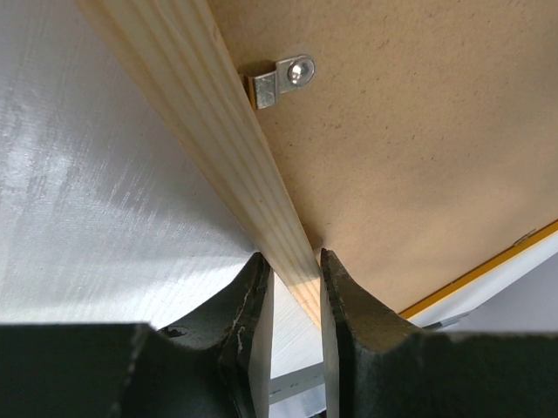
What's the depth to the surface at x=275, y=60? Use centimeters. 8.0
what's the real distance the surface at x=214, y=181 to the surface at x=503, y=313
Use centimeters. 82.6
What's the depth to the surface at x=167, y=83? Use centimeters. 6.8
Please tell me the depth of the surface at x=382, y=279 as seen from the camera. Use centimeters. 24.4
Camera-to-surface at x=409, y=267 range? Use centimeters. 25.0
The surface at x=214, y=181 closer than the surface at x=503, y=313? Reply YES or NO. YES.
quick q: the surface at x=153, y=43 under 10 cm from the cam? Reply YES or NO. YES.
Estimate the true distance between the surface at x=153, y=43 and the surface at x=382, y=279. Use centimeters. 21.4
